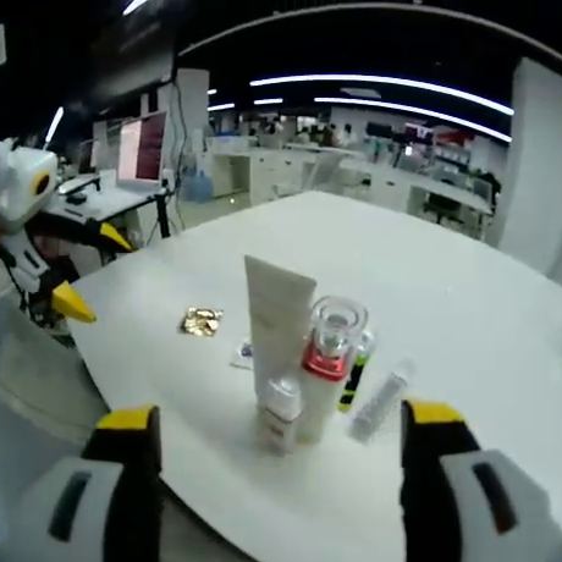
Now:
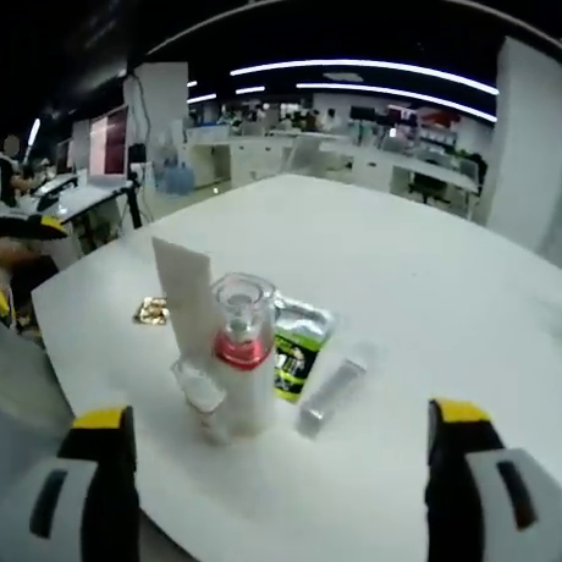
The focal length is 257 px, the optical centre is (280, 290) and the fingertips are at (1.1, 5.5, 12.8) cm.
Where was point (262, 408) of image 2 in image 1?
[329, 417]
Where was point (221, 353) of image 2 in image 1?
[311, 367]
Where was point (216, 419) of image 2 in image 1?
[291, 428]
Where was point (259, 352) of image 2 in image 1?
[345, 367]
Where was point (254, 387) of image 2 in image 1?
[333, 398]
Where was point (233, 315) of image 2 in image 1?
[332, 333]
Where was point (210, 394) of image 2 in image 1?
[293, 404]
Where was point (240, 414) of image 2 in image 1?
[308, 423]
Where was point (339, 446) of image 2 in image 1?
[388, 451]
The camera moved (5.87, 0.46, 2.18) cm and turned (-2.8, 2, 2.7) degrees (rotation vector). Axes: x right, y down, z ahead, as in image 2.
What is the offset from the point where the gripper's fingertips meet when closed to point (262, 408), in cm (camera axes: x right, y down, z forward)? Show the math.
Same point in image 1: (329, 417)
Lens distortion: too large to triangulate
Depth by eye ~ 20.5 cm
Right of the camera ~ -1.6 cm
Down from the camera ~ 10.2 cm
From the fingertips = (right, down, depth) - fingertips = (-1.6, 10.2, 20.5) - (1.1, 5.5, 12.8) = (-2.7, 4.7, 7.7) cm
Is that point where the fingertips would close? no
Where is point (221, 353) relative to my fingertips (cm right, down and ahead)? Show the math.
Same point in image 1: (311, 367)
Lens distortion: small
Corrected for the turn = (311, 367) rotated by (2.8, -2, -2.7) degrees = (305, 352)
Disparity in x = 305 - 221 = 84 px
Pixels from centre = 305 - 280 = 25 px
Depth = (focal length * move right - pixels from centre * move ahead) / disparity = (257 * 5.87 - 25 * 2.18) / 84 = (1508.59 - 54.5) / 84 = 1454.09 / 84 = 17.3 cm
Right of the camera ~ -4.1 cm
Down from the camera ~ 4.5 cm
From the fingertips = (right, down, depth) - fingertips = (-4.1, 4.5, 17.3) - (1.1, 5.5, 12.8) = (-5.2, -1.0, 4.5) cm
Is that point where the fingertips would close? no
